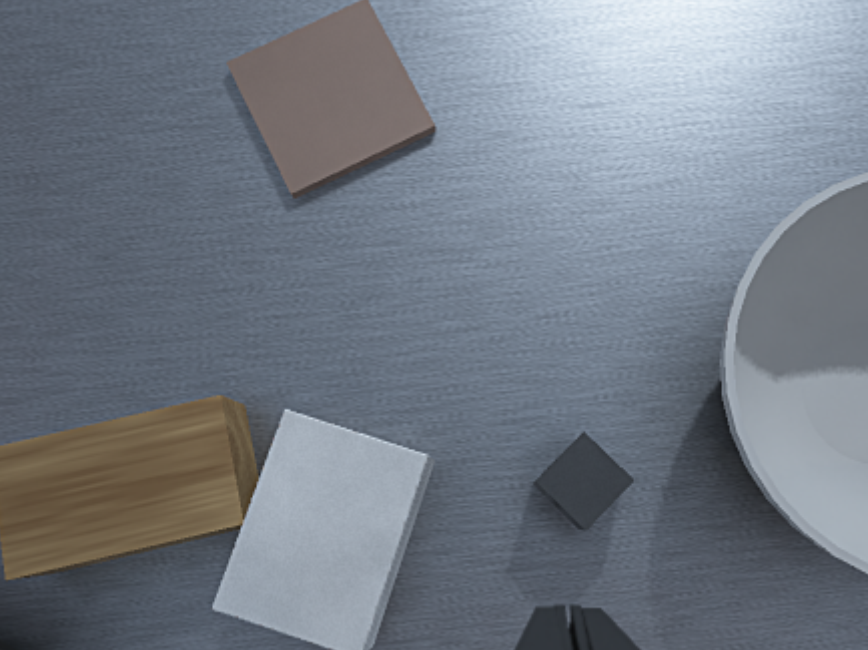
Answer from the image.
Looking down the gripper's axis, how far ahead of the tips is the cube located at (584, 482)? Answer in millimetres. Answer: 130
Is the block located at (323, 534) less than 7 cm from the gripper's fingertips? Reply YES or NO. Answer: NO.
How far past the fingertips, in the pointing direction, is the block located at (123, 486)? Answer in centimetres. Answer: 12.9
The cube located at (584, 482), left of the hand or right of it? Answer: right
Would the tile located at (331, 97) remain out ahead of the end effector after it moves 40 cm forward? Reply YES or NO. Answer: NO.
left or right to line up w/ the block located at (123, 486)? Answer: left
